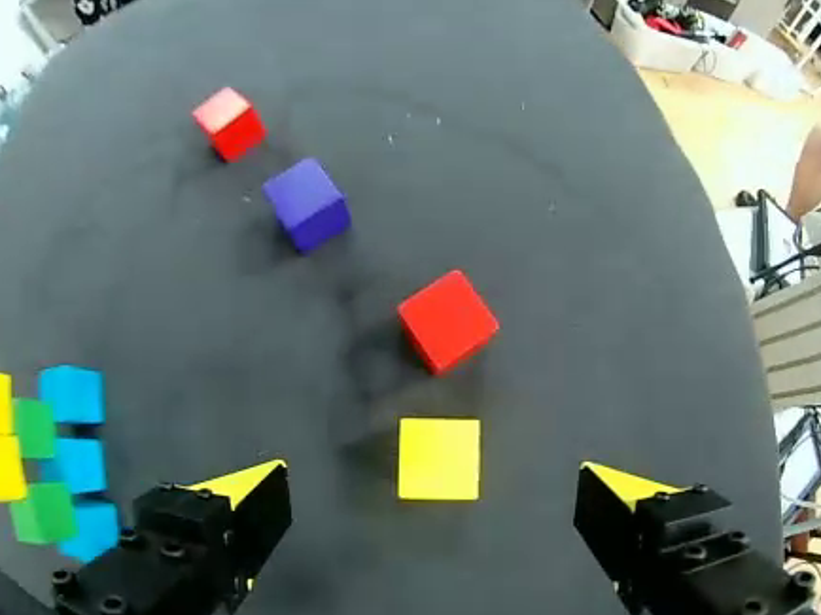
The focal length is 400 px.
* **the purple cube at column 305, row 207 z distance from camera:** 0.166 meters
* **the loose yellow cube at column 437, row 460 z distance from camera:** 0.141 meters
* **the red cube at column 449, row 320 z distance from camera:** 0.154 meters
* **the table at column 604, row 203 z distance from camera:** 0.206 meters
* **the loose yellow cube at column 437, row 460 width across:** 0.031 meters
